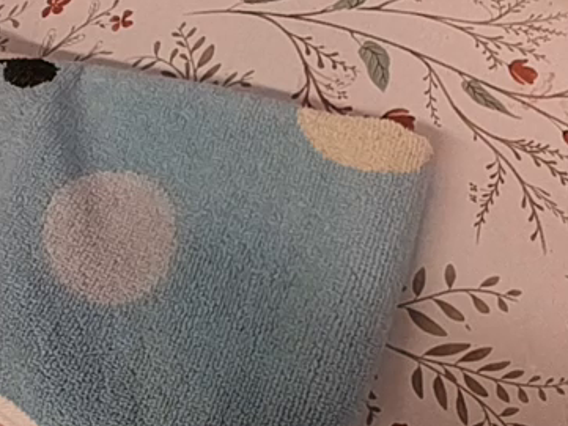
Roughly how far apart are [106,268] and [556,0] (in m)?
0.199

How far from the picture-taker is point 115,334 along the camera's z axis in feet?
0.487

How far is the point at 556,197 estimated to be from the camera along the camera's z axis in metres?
0.160

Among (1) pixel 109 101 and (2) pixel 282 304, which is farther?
(1) pixel 109 101

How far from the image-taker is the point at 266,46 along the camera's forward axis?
0.654ft

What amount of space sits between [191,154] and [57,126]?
0.048m

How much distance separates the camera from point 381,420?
14.3 centimetres

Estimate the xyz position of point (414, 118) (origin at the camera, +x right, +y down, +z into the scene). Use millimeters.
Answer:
(44, -33, 178)

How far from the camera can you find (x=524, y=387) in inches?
5.51

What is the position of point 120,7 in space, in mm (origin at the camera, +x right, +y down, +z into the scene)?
(-72, -94, 223)

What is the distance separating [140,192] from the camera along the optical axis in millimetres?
166

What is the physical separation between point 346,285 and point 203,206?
0.163 ft

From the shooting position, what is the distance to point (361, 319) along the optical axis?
0.146m

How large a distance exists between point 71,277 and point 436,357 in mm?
111

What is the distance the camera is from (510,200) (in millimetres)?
162

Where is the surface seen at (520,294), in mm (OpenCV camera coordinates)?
(72, 23, 151)

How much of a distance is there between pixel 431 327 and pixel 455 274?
1.8 centimetres

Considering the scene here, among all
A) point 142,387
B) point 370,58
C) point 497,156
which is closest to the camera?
point 142,387

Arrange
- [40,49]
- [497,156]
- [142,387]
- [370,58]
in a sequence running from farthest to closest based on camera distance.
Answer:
[40,49]
[370,58]
[497,156]
[142,387]

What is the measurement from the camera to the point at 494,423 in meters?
0.137

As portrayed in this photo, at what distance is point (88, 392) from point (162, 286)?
3.8 cm

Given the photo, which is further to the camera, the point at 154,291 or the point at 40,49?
the point at 40,49

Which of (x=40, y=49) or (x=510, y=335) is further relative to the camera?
(x=40, y=49)
